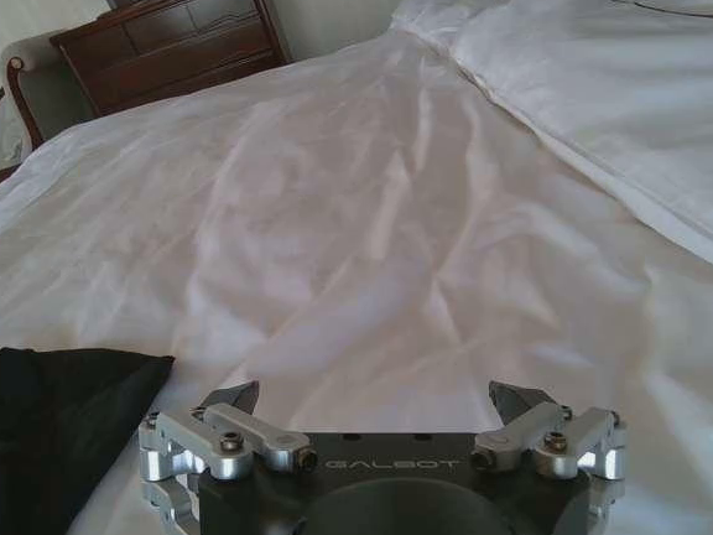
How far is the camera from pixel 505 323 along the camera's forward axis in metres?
0.313

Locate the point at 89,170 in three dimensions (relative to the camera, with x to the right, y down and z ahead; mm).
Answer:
(-515, -187, 929)

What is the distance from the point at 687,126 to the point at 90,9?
3.514 meters

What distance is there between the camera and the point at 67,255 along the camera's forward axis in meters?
0.622

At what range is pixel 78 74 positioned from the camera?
269.5cm

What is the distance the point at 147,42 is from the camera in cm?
263.4

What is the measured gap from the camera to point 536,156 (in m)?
0.479

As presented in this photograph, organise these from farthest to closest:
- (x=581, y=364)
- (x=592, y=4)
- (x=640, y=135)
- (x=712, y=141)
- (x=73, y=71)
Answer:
(x=73, y=71), (x=592, y=4), (x=640, y=135), (x=712, y=141), (x=581, y=364)

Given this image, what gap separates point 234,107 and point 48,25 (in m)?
2.772

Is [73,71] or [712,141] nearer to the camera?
[712,141]

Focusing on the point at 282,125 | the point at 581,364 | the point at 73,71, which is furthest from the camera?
the point at 73,71

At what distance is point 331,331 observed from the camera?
361 millimetres

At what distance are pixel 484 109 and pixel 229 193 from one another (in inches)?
13.34

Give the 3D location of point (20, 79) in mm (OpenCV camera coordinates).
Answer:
(-1719, -960, 2464)

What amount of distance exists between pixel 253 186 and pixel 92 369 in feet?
0.976

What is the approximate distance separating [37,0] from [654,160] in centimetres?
365.7

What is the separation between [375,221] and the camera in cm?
47.3

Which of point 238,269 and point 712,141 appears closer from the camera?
point 712,141

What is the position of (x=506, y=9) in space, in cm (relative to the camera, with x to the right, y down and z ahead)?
(21.9, -37.7, 71.4)

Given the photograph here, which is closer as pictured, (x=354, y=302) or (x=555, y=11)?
(x=354, y=302)

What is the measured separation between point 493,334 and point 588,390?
67mm

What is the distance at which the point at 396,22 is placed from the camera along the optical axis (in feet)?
4.322

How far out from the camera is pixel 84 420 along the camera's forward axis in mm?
365
